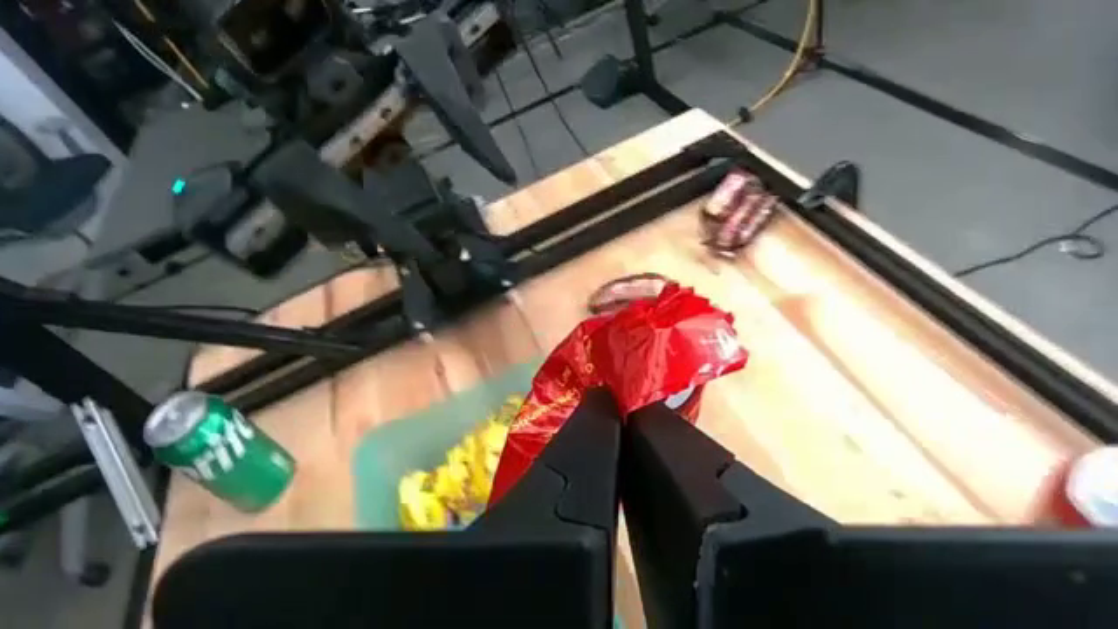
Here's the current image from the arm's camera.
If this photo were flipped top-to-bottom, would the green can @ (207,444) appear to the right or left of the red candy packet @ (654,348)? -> left
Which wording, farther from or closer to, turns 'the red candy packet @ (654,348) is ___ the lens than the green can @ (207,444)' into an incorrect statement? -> farther from
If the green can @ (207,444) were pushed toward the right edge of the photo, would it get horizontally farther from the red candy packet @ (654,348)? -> no
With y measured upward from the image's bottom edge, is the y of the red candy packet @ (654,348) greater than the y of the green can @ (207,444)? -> yes
